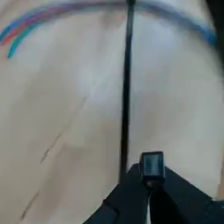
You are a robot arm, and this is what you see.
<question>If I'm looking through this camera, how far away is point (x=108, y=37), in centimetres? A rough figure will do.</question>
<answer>Roughly 23 cm.</answer>
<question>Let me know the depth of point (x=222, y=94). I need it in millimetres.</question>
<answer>Somewhere near 212 mm.</answer>
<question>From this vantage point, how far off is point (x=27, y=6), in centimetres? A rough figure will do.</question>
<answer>It's about 24 cm away.</answer>
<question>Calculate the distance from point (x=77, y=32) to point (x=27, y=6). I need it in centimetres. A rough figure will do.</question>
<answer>roughly 5 cm</answer>
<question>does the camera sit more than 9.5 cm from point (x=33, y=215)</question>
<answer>Yes.</answer>
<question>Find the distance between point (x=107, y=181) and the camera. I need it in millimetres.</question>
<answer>Roughly 166 mm.</answer>
